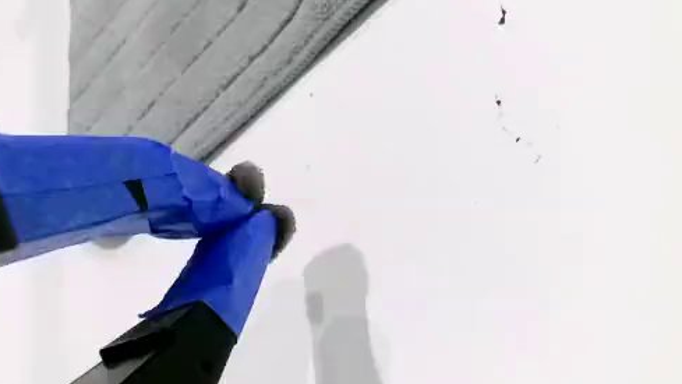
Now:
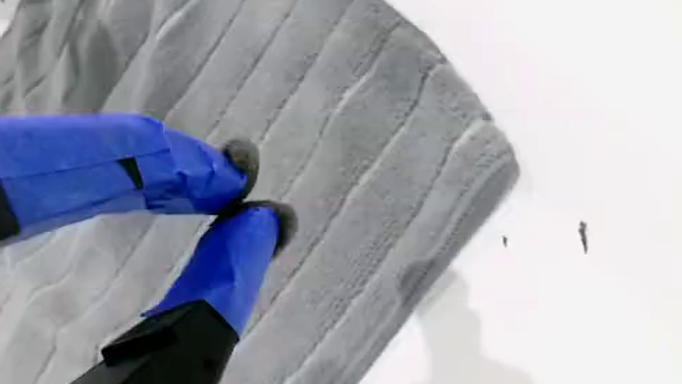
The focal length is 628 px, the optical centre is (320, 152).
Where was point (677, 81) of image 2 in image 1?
out of view
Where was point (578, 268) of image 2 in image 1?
out of view
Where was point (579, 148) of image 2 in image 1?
out of view
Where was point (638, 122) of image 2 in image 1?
out of view
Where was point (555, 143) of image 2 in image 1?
out of view
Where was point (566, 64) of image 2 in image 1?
out of view
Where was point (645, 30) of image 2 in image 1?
out of view
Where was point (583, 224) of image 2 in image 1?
out of view
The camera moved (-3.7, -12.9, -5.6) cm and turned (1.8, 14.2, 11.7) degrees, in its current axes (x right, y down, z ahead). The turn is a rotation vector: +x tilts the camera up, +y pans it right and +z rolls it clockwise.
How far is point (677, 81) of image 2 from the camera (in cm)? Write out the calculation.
Match in image 1: out of view, so can't triangulate
Depth ≈ 16.8 cm
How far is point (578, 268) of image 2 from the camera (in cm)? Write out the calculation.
Match in image 1: out of view, so can't triangulate
Depth ≈ 17.8 cm
